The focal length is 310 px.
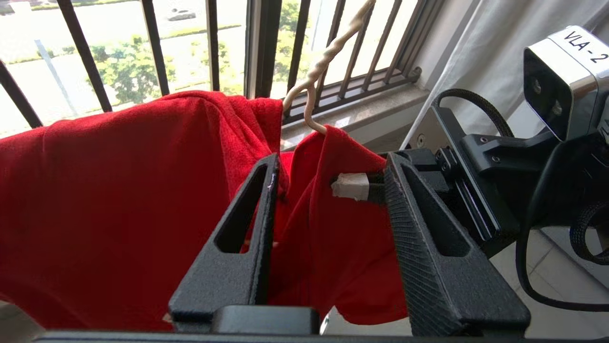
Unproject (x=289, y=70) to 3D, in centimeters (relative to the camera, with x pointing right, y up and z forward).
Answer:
(-5.0, 33.0, 97.5)

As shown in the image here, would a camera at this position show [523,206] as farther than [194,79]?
No

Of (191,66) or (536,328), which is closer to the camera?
(191,66)

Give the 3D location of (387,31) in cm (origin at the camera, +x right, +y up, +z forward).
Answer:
(28.7, 50.5, 107.9)

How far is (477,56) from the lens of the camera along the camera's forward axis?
697 millimetres

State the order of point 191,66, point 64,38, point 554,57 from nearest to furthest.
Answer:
point 554,57 < point 64,38 < point 191,66

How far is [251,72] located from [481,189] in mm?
811

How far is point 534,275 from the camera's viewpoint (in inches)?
49.37

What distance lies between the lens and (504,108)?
0.684 metres

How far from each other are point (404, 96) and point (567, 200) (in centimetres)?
126.2

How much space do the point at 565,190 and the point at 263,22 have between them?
29.51 inches

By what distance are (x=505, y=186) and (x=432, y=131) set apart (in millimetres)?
63

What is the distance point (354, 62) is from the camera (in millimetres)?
1092

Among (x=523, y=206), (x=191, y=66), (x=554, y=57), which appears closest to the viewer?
(x=554, y=57)

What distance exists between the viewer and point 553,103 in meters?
0.160

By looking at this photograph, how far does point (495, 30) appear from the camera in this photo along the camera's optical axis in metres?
0.651

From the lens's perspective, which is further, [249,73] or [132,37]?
[249,73]

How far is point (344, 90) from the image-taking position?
1181 millimetres

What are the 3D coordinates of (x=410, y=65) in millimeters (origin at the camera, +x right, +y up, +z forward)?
(462, 480, 1353)

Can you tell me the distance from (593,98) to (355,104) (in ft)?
3.745

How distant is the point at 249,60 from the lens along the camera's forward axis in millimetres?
875

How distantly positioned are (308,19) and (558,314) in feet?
4.558

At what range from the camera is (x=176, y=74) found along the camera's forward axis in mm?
756
